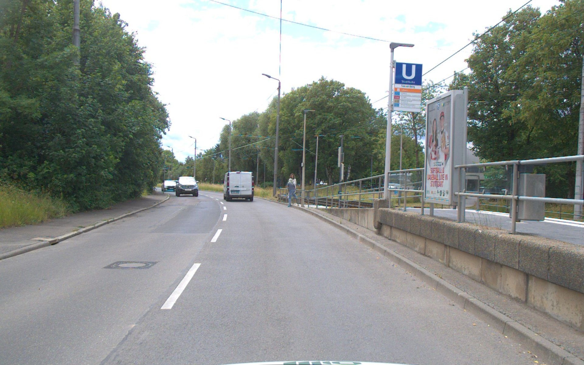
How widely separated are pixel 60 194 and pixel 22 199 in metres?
3.98

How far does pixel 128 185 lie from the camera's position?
89.1ft

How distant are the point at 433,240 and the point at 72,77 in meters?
14.7

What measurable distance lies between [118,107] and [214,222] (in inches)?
283

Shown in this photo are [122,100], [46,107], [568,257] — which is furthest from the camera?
[122,100]

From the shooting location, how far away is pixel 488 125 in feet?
121

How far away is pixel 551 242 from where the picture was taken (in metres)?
5.38

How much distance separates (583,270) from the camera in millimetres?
4534

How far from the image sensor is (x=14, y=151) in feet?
59.3

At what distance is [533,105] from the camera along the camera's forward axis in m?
29.3

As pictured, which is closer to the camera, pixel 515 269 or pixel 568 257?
pixel 568 257

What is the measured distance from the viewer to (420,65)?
41.5 feet

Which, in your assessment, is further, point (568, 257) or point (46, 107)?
point (46, 107)

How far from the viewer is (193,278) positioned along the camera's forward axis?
25.2 ft

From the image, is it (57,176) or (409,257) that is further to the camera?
(57,176)

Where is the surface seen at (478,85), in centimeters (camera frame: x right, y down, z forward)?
(1294, -634, 3493)

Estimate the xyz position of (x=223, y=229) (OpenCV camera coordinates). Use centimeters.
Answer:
(-226, 145, 1505)

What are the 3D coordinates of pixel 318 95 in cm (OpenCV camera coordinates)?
(297, -1124, 6847)

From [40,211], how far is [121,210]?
6.42m

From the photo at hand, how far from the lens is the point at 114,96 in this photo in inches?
847

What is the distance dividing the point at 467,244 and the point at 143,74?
2454cm

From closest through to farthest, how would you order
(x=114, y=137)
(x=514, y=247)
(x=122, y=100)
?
(x=514, y=247)
(x=114, y=137)
(x=122, y=100)

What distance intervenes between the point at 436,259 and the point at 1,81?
15.9 m
